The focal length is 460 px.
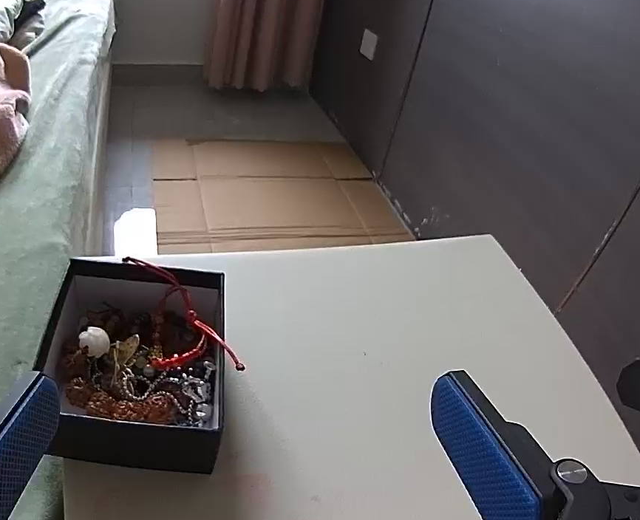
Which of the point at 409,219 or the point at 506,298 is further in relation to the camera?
the point at 409,219

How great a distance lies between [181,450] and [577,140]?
0.80 meters

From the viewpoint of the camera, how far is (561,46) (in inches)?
27.78

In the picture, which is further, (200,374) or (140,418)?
(200,374)

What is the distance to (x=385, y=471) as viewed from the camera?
270mm

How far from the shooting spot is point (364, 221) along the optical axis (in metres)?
1.24

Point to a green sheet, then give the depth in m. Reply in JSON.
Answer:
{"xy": [1, 247], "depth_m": 0.317}

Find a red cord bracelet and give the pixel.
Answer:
[183, 326]

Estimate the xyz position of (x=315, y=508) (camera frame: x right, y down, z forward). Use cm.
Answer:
(0.2, 14.6, 24.1)

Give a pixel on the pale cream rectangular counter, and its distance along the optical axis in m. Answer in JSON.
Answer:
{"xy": [371, 393], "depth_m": 0.314}

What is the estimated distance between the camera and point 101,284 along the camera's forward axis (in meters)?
0.27

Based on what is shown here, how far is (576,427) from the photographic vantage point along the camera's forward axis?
12.69 inches

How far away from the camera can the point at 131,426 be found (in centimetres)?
19.4

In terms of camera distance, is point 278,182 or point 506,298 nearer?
point 506,298

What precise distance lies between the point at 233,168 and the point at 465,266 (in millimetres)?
974

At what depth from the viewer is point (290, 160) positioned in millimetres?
1389

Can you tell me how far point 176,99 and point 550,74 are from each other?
1.30 m

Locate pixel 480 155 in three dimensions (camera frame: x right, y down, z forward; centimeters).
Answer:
(36.8, -22.9, 96.9)

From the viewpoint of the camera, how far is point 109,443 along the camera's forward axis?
20.3 cm

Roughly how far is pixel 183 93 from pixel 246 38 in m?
0.34
